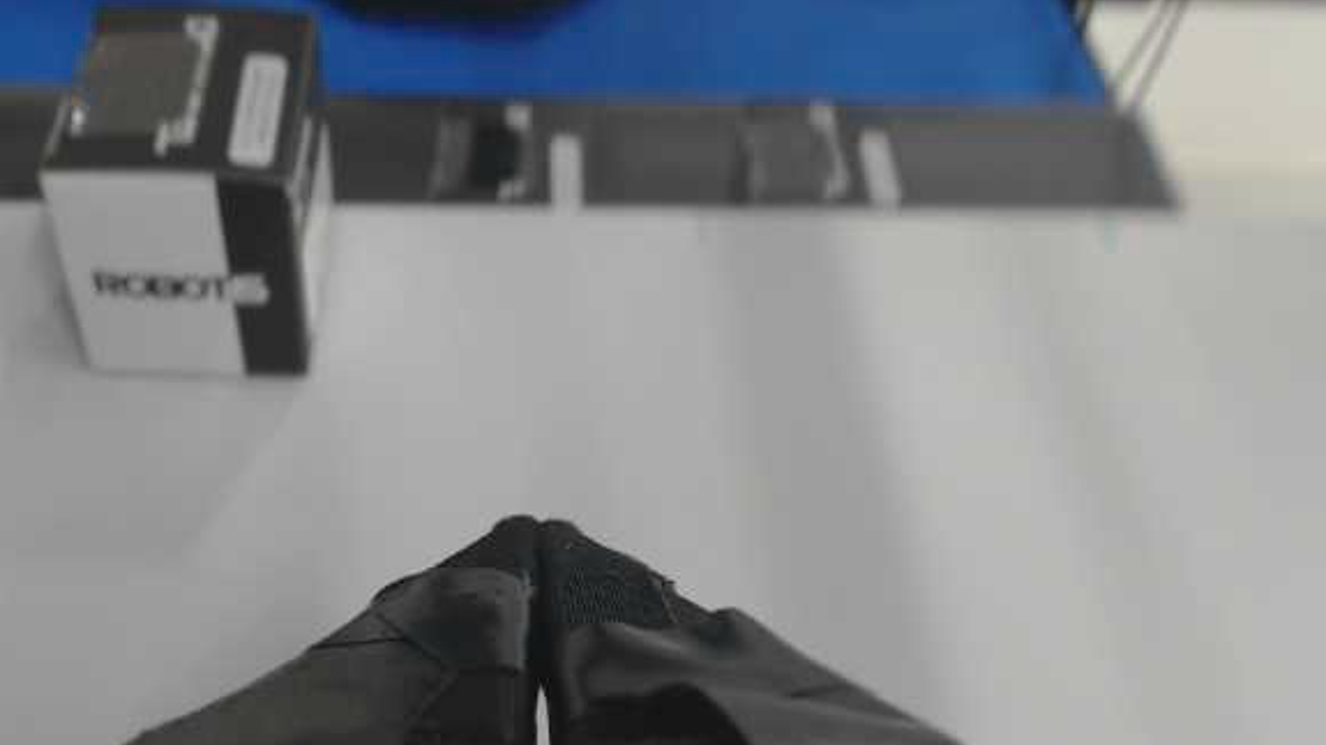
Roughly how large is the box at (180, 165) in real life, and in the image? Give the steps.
Real size ≈ 7.7 cm
Edges: (171, 372), (187, 8)
Apparent size = √((187 − 171)² + (372 − 8)²) = 364 px
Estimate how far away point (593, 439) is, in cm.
31.3
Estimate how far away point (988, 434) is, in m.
0.32
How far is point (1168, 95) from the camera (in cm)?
176.2
